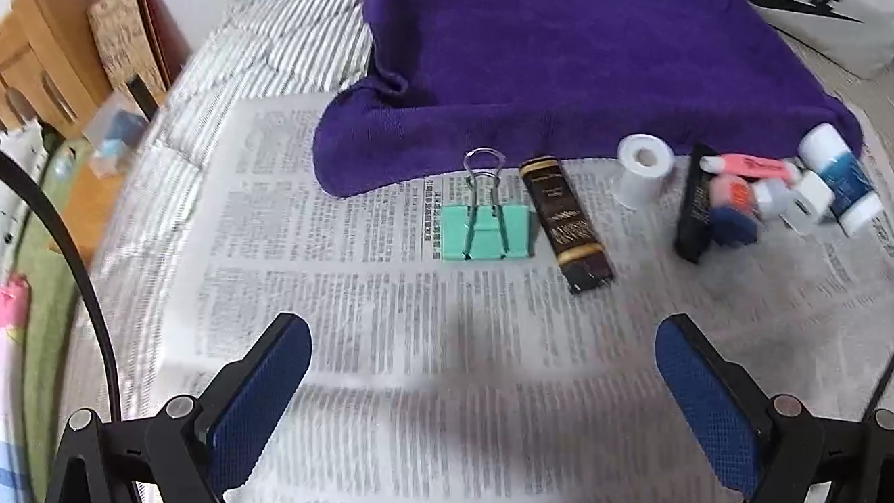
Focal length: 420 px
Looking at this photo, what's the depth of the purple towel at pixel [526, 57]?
around 28.5 centimeters

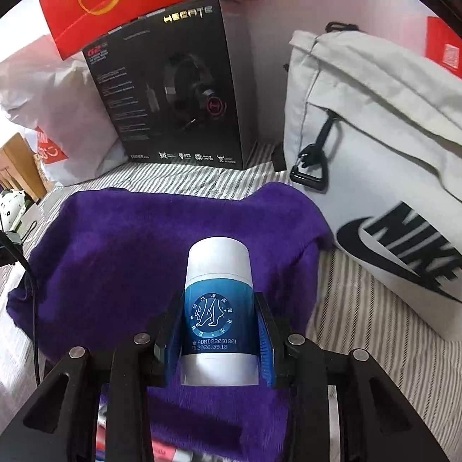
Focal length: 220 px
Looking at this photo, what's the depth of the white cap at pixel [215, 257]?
around 10.5 centimeters

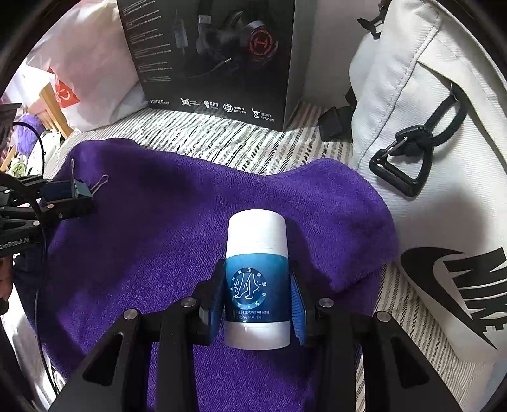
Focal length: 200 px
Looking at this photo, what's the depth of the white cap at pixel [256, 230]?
around 10.2 centimeters

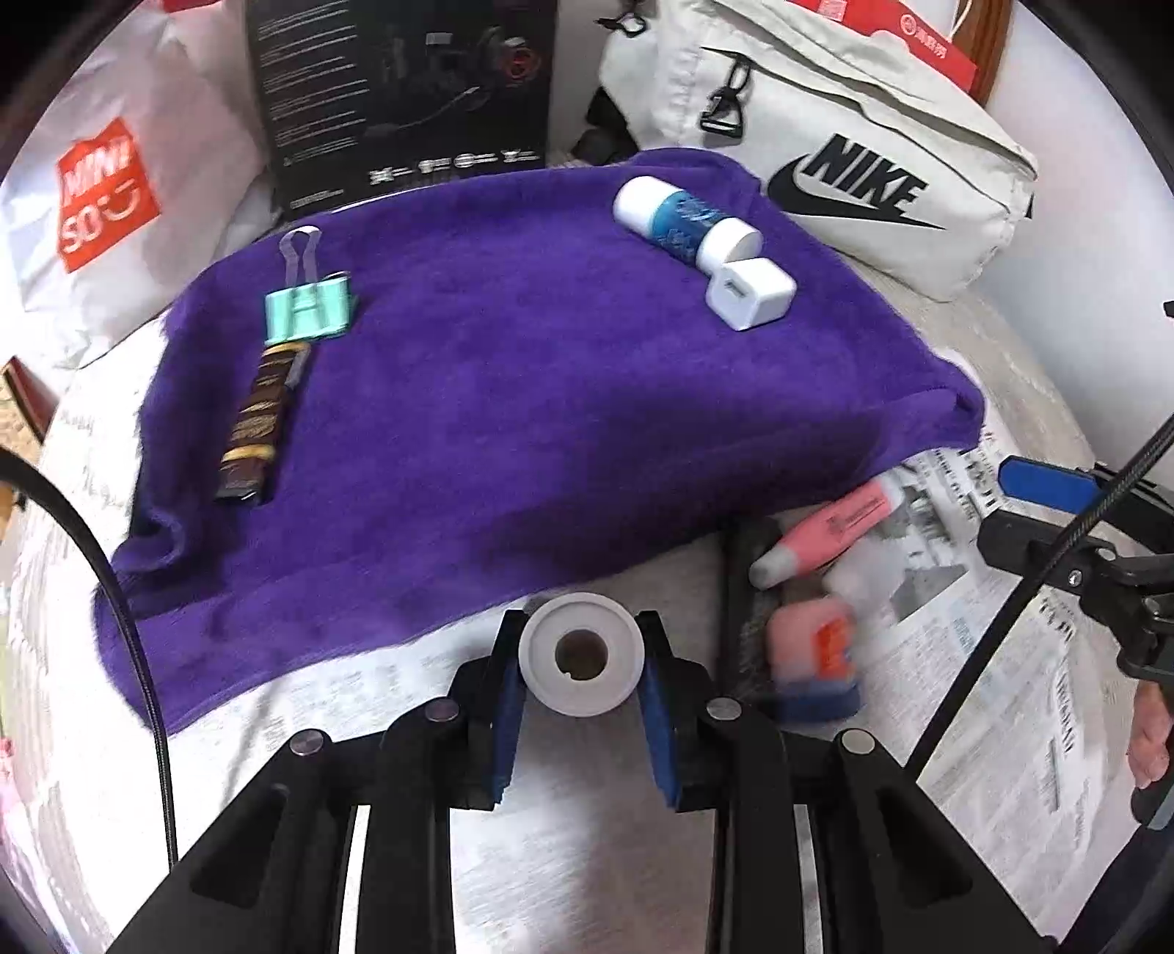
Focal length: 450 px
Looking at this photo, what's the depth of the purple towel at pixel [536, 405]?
around 16.0 centimeters

